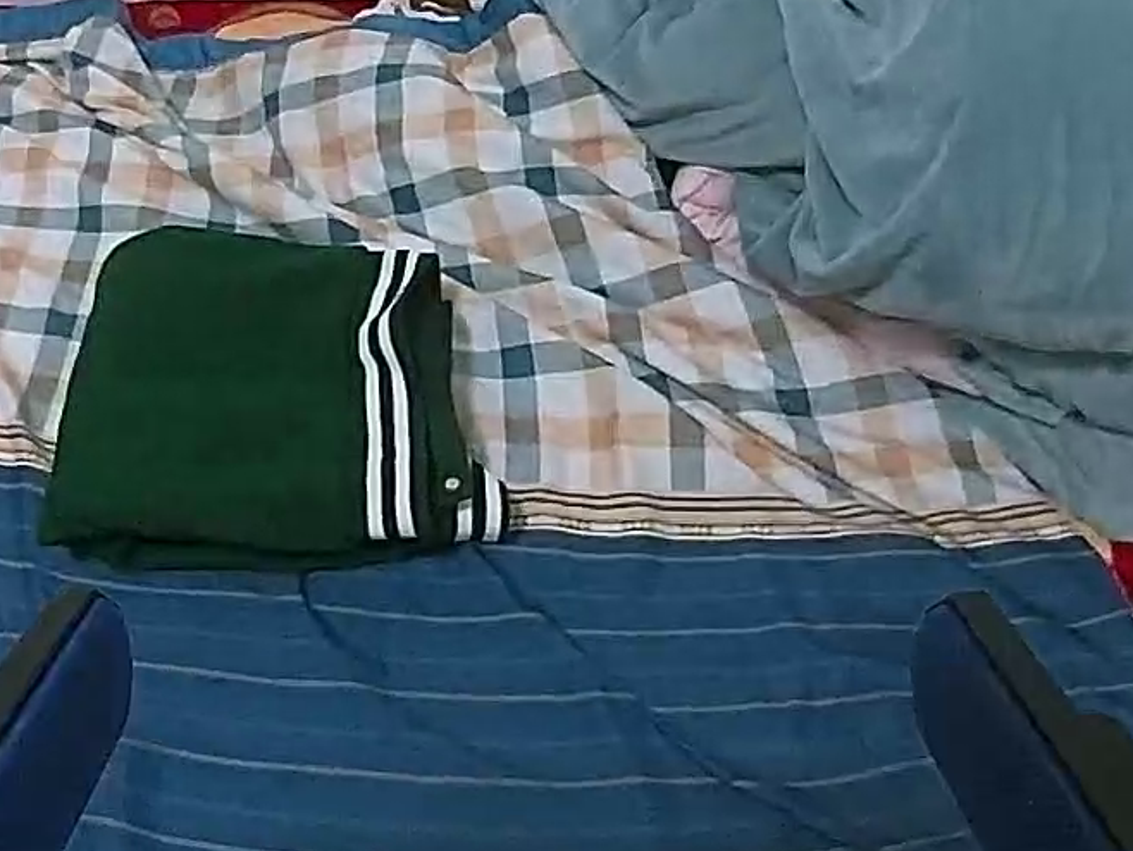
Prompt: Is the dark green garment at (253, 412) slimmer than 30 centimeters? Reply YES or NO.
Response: NO

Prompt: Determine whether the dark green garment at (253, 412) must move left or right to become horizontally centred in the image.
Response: right

